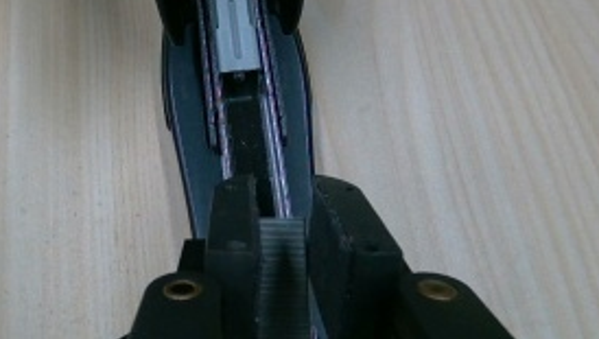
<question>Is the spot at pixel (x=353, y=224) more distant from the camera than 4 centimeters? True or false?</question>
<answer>True.</answer>
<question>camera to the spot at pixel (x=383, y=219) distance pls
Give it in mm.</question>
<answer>173 millimeters.</answer>
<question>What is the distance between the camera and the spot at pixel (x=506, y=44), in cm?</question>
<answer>20.3 centimeters.</answer>
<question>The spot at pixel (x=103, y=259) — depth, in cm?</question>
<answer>15.7 centimeters.</answer>
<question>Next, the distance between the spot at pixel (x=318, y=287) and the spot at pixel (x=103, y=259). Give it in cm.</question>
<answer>9.6 centimeters.</answer>
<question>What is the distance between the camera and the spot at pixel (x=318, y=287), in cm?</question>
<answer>9.2 centimeters.</answer>
